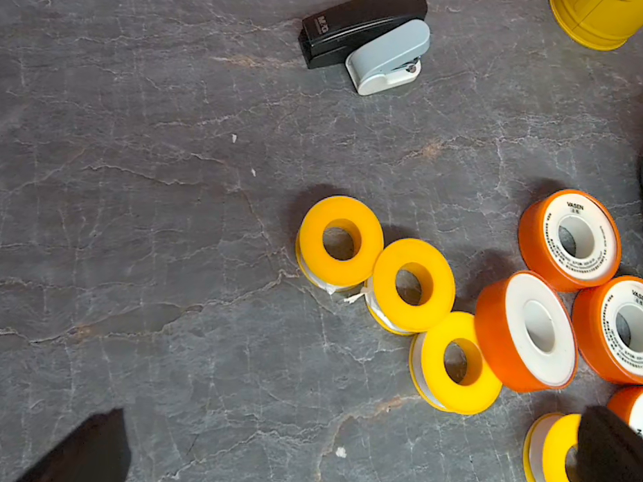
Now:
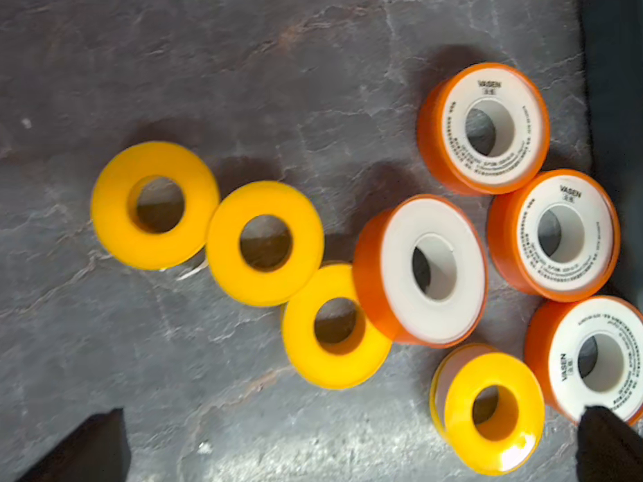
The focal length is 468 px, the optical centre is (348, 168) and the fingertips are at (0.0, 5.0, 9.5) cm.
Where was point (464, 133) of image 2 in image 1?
[557, 238]
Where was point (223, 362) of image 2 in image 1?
[362, 380]
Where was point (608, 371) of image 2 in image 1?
out of view
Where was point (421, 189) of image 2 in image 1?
[520, 276]
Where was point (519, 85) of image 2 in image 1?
[597, 211]
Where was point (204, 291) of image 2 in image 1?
[355, 319]
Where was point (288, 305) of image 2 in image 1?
[426, 335]
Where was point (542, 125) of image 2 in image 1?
[614, 243]
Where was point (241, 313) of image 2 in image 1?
[380, 343]
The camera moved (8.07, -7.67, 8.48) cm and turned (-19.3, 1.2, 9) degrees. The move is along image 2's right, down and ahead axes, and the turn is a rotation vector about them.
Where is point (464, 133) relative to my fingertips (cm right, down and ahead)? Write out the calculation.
Match in image 1: (557, 238)
Lens distortion: small, but non-square pixels can throw off triangulation
Depth by eye ≈ 26.2 cm
Right of the camera ≈ 6.5 cm
Down from the camera ≈ -1.8 cm
Offset = (right, down, depth) - fingertips = (6.5, -1.8, 26.2) - (0.0, 5.0, 9.5) = (6.5, -6.8, 16.7) cm
Would the fingertips close on that exact spot? no
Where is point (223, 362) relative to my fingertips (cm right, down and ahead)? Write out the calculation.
Match in image 1: (362, 380)
Lens distortion: small
Without the rotation = (362, 380) rotated by (19.3, -1.2, -9) degrees = (370, 206)
Disparity in y = 206 - 362 = -156 px
Pixels from centre = 206 - 168 = 38 px
Depth = (focal length * move down - pixels from centre * move ahead) / disparity = (468 * (-7.67) - 38 * 8.48) / (-156) = (-3589.56 - 322.24) / (-156) = -3911.8 / (-156) = 25.1 cm
Right of the camera ≈ -6.7 cm
Down from the camera ≈ 9.8 cm
Offset = (right, down, depth) - fingertips = (-6.7, 9.8, 25.1) - (0.0, 5.0, 9.5) = (-6.7, 4.8, 15.6) cm
Would the fingertips close on that exact spot? no
